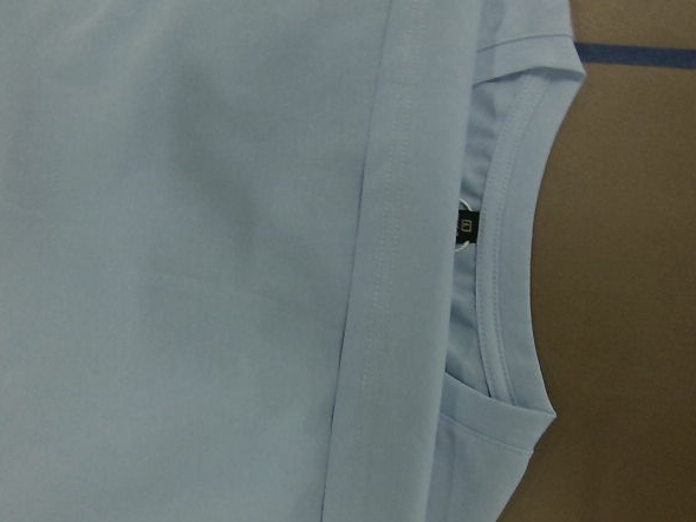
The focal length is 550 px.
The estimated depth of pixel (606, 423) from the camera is 24.2 cm.
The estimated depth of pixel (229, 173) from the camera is 27.7 cm.
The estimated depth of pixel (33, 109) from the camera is 29.5 cm.
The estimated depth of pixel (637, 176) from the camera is 25.4 cm.
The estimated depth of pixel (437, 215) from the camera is 25.4 cm.
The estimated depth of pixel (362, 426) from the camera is 25.1 cm.
